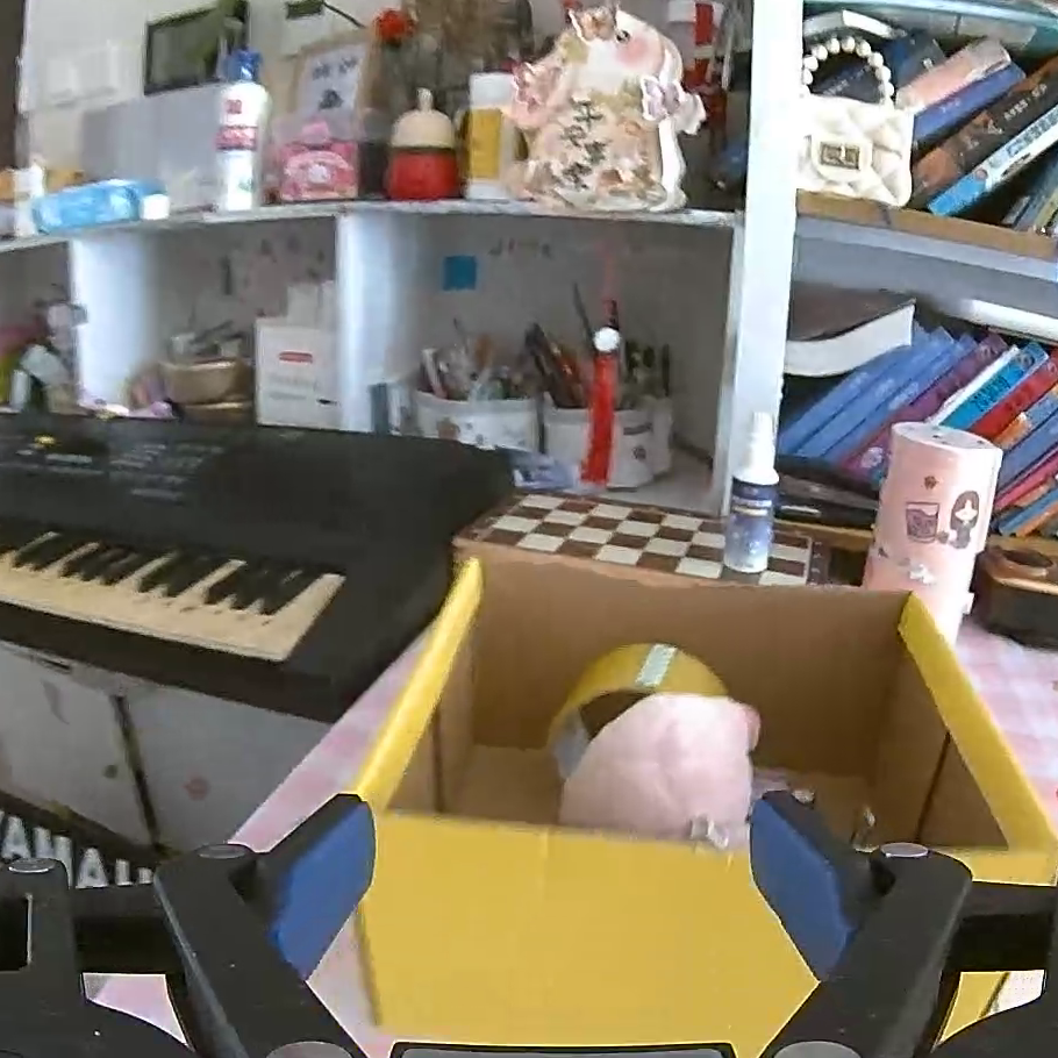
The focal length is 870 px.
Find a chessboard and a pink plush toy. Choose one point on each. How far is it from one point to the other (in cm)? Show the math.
Chessboard: at (656, 540), depth: about 68.2 cm
Pink plush toy: at (669, 771), depth: about 32.8 cm
Difference across the image: about 11.7 cm
Depth difference = 68.2 - 32.8 = 35.4 cm
Straight-line distance = sqrt(difference across the image^2 + depth difference^2) = sqrt(11.7^2 + 35.4^2) = 37.3 cm
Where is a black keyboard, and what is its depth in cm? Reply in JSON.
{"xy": [262, 566], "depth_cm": 67.2}
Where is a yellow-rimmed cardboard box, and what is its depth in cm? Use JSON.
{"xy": [507, 928], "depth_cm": 27.3}
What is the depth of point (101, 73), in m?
1.01
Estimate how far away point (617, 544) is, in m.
0.67
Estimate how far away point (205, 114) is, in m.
0.89
